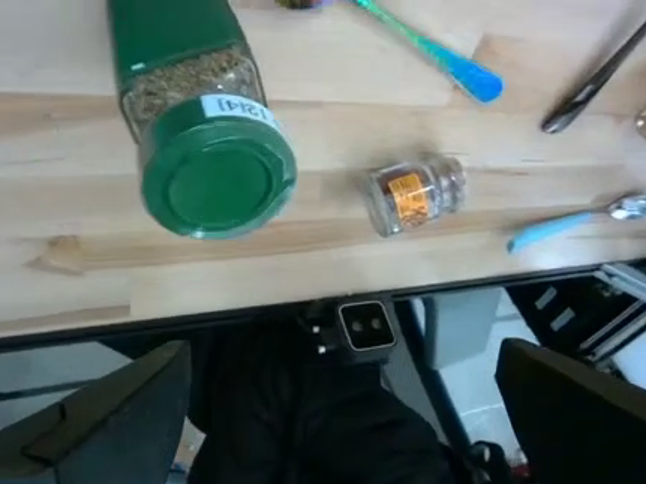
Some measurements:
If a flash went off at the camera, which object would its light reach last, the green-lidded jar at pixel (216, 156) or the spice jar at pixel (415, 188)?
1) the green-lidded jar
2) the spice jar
2
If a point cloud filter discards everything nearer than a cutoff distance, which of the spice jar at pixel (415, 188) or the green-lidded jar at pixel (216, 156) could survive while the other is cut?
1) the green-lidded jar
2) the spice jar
2
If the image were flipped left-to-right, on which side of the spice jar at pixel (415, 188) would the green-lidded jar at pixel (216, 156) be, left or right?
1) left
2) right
2
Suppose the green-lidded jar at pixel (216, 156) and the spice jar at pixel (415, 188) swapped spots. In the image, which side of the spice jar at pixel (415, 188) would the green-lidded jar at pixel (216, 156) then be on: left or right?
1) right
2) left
1
